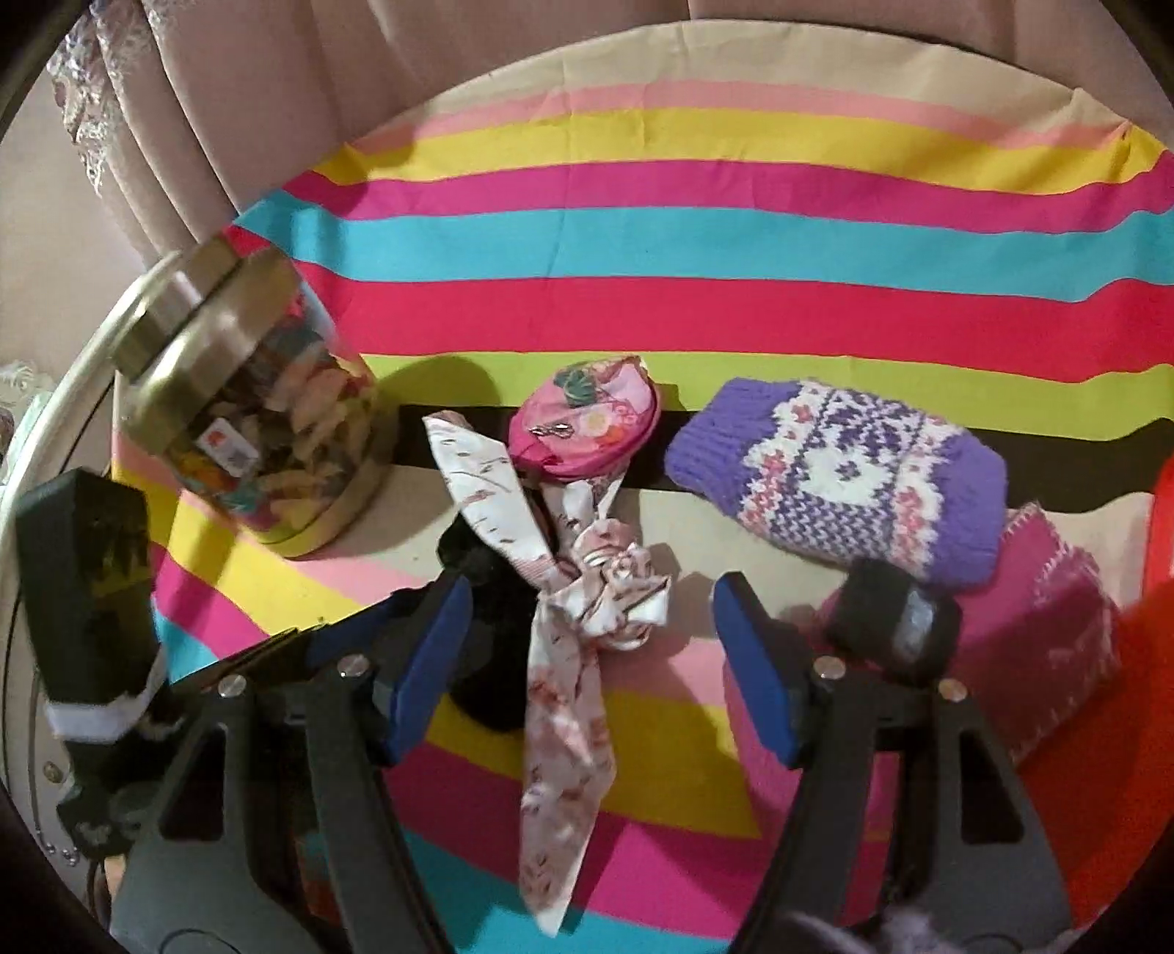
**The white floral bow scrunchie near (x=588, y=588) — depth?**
It's about 13.6 centimeters away.

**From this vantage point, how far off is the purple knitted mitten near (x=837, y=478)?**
Depth: 13.1 centimeters.

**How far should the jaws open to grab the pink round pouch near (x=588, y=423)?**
About 7.2 centimeters.

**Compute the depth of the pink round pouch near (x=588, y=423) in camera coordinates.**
Close to 19.5 centimeters.

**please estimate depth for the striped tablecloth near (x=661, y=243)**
Roughly 28.4 centimeters from the viewpoint.

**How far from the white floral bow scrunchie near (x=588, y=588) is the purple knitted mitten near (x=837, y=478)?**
Around 8.7 centimeters, point to point.

